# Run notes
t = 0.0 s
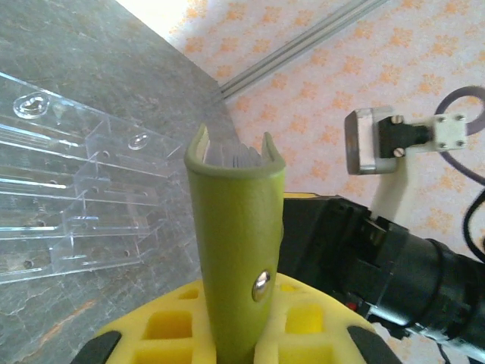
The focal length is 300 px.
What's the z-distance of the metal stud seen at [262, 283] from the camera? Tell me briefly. Depth: 0.056 m.
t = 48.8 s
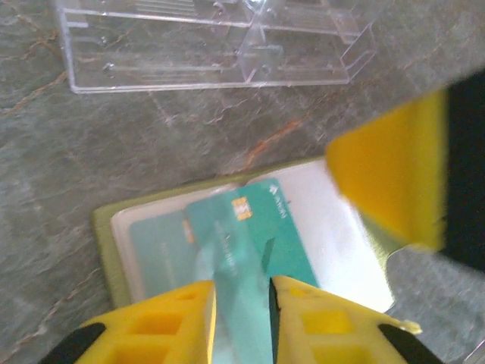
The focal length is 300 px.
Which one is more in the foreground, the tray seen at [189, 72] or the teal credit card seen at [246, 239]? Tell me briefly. The teal credit card sits closer.
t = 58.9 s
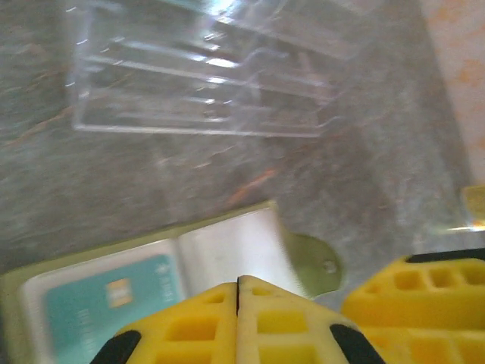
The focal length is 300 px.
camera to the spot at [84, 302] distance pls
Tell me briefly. It's roughly 0.125 m from the lens.
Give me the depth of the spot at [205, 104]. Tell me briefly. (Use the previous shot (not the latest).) Around 0.174 m.
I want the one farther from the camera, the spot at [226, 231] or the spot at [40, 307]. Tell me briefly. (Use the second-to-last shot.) The spot at [226, 231] is the more distant one.
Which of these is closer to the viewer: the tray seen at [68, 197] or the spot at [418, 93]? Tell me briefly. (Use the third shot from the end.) That's the tray seen at [68, 197].
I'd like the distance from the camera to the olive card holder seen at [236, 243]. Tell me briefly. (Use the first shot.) I'd estimate 0.052 m.
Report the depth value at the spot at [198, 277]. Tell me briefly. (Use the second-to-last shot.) Close to 0.135 m.
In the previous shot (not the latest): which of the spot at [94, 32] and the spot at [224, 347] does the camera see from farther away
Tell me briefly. That's the spot at [94, 32].
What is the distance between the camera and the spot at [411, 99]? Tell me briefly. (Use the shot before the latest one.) 0.272 m, roughly.
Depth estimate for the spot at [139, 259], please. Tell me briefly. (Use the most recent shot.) Somewhere near 0.144 m.
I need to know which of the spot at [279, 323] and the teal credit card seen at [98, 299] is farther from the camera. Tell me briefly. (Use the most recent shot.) the teal credit card seen at [98, 299]
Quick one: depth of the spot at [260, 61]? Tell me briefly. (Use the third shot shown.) About 0.224 m from the camera.
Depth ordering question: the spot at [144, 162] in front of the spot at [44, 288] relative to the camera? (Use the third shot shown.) No
